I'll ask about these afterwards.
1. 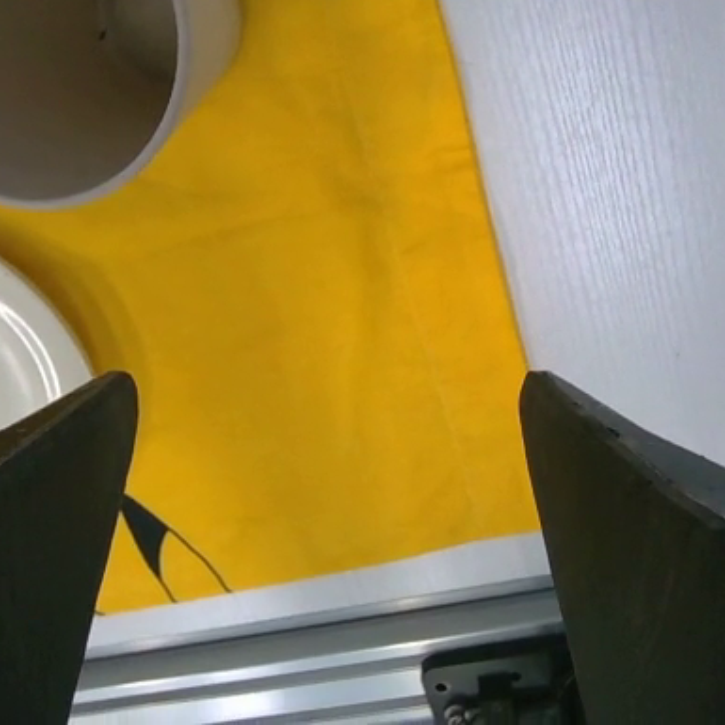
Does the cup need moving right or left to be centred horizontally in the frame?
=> Right
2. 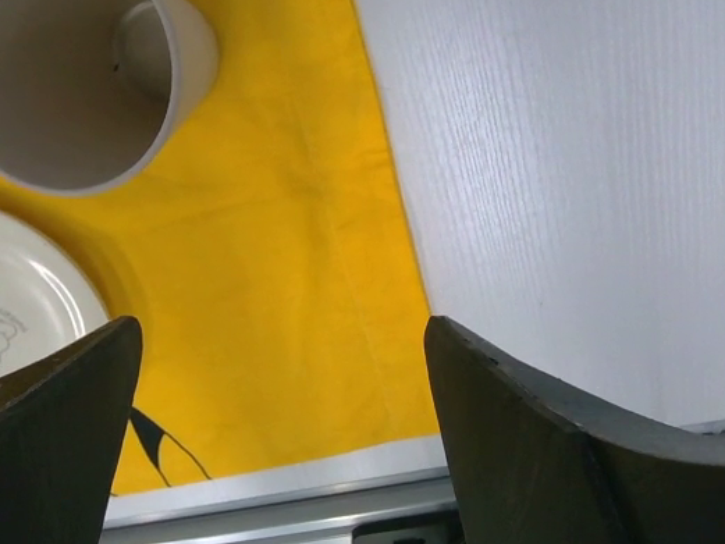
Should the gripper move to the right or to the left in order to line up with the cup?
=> Left
